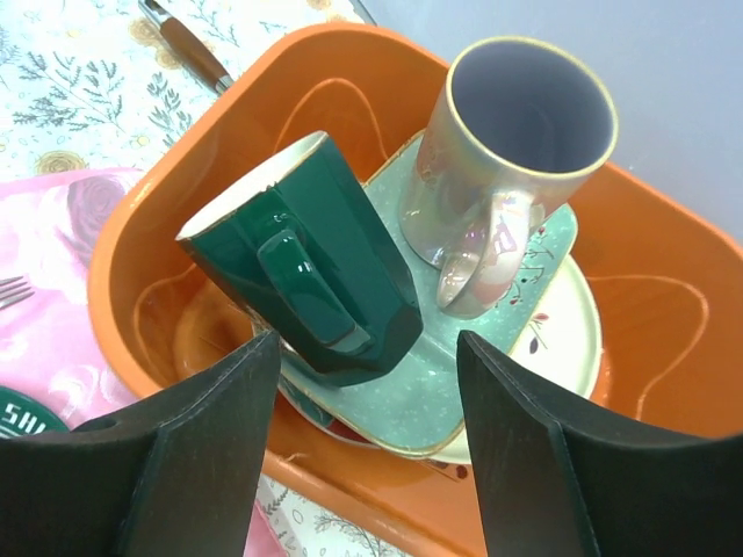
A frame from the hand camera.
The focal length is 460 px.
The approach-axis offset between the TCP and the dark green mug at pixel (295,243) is 3.1 cm.
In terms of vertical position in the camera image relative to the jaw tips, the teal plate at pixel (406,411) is further down.
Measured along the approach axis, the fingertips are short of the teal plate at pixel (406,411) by 2.5 cm.
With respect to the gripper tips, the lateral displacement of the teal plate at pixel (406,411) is 2.0 cm right.
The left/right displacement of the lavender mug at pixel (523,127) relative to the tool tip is 8.1 cm right.
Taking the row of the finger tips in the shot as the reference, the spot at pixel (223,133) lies above it.
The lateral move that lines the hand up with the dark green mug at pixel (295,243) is 2.5 cm left.
